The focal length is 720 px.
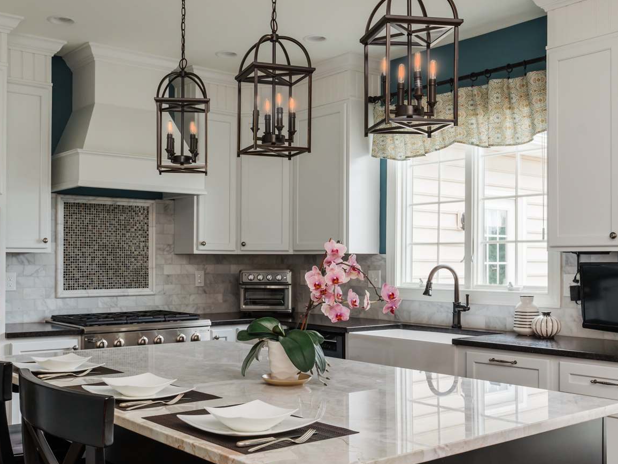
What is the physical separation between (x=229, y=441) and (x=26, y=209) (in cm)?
341

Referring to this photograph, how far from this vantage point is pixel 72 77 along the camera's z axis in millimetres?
5132

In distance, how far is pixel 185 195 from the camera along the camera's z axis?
17.8 ft

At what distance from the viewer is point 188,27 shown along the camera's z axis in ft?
14.7

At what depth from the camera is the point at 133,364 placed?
280 cm

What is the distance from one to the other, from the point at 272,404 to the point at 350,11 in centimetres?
285

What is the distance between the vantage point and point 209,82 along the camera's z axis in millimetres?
5494

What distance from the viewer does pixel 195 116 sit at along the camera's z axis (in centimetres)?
287

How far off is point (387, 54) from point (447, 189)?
3.19m

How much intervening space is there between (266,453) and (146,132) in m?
3.83

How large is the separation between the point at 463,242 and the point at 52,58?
3084 mm

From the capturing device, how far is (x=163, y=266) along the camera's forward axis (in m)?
5.55

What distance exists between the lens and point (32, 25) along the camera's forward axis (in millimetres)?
4398

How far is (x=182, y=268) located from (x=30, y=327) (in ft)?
4.60

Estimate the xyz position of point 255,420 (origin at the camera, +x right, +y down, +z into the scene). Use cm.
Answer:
(-13, 44, 168)

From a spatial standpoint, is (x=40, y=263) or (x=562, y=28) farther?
(x=40, y=263)

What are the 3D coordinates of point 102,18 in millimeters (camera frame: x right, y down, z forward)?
(-1243, -1283, 4321)

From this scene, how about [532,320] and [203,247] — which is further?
[203,247]

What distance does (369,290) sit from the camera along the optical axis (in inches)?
211

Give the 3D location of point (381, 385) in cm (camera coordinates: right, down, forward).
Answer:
(24, 51, 241)
